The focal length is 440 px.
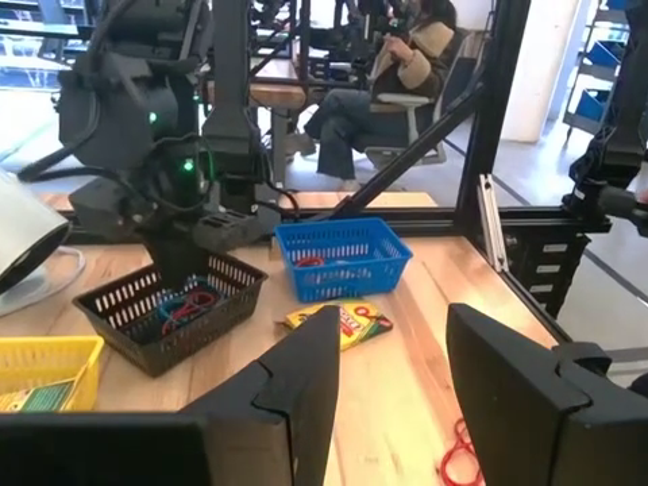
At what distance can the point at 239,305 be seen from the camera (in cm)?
46.5

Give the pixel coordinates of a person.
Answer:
[396, 54]

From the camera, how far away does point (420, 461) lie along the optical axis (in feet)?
1.131

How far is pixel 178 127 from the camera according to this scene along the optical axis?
0.370m

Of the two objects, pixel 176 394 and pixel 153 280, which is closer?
pixel 176 394

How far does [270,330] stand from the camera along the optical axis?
0.483m

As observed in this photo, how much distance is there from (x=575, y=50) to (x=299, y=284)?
4298mm

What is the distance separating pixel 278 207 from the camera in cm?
68.1

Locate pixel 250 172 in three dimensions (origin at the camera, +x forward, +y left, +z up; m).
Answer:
(0.601, 0.098, 0.095)

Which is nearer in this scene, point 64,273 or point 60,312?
point 60,312

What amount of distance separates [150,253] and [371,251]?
29.7cm

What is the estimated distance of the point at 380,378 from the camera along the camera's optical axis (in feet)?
1.393

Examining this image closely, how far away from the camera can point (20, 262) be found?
1.630ft

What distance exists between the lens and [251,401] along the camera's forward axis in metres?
0.061

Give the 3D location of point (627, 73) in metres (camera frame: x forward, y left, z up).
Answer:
(0.621, -0.457, 0.256)

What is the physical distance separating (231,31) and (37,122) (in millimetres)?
3974

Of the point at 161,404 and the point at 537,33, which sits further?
the point at 537,33
